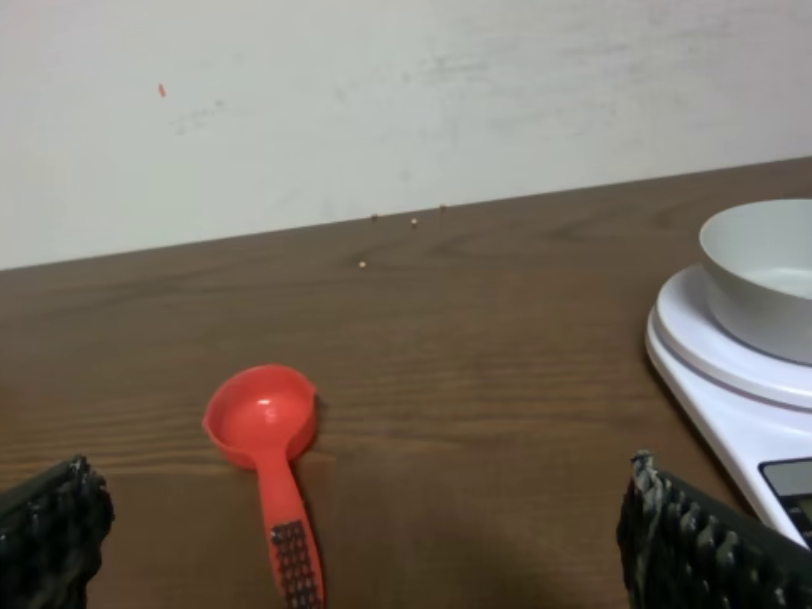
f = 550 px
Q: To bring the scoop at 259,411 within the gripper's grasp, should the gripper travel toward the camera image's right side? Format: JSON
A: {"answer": "no"}
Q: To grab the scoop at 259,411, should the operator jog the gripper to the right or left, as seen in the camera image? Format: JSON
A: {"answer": "left"}
